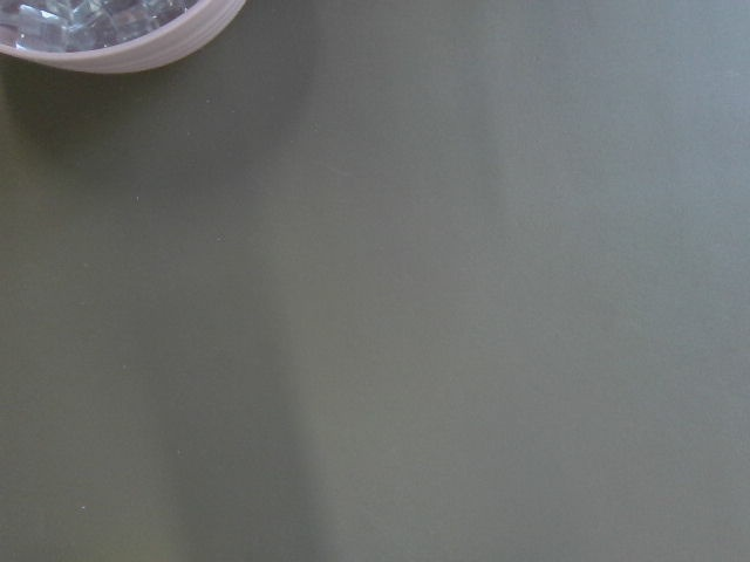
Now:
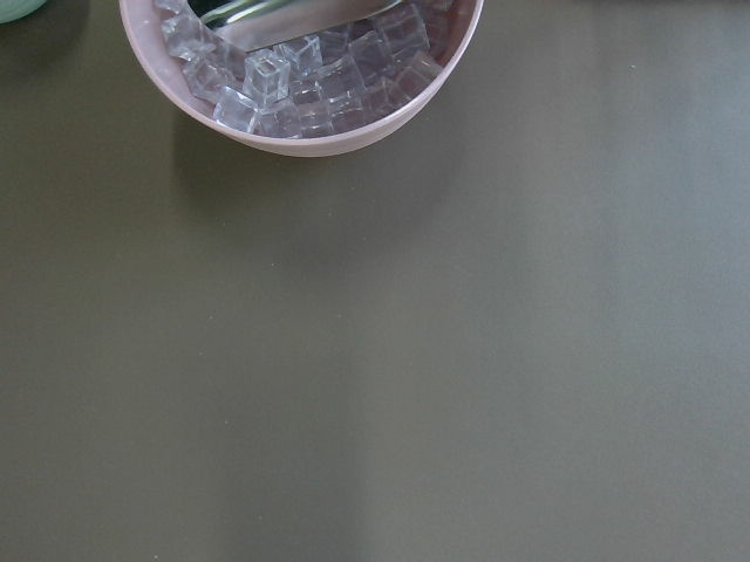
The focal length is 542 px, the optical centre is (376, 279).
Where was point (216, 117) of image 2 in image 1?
[17, 42]
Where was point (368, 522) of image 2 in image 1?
[286, 436]
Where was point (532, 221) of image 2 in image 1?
[402, 105]
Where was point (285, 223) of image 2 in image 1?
[142, 151]
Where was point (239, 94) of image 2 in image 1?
[43, 12]
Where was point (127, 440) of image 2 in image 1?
[28, 403]
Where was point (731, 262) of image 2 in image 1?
[611, 114]
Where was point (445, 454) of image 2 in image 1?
[351, 357]
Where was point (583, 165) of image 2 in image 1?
[446, 35]
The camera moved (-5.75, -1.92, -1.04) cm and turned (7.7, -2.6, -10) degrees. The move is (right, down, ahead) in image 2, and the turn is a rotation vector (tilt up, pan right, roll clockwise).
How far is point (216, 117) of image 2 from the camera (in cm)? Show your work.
In image 1: (17, 42)
Lens distortion: small
Corrected for the turn = (17, 42) rotated by (-7.7, 2.6, 10) degrees = (105, 78)
Disparity in x = 105 - 216 = -111 px
Pixels from centre = 105 - 376 = -271 px
Depth = (focal length · move right - pixels from centre · move ahead) / disparity = (542 · (-5.75) - (-271) · (-1.04)) / (-111) = (-3116.5 - 281.84) / (-111) = -3398.34 / (-111) = 30.6 cm
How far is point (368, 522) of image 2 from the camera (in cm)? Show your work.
In image 1: (286, 436)
Lens distortion: small
Corrected for the turn = (286, 436) rotated by (-7.7, 2.6, 10) degrees = (274, 500)
Disparity in x = 274 - 368 = -94 px
Pixels from centre = 274 - 376 = -102 px
Depth = (focal length · move right - pixels from centre · move ahead) / disparity = (542 · (-5.75) - (-102) · (-1.04)) / (-94) = (-3116.5 - 106.08) / (-94) = -3222.58 / (-94) = 34.3 cm
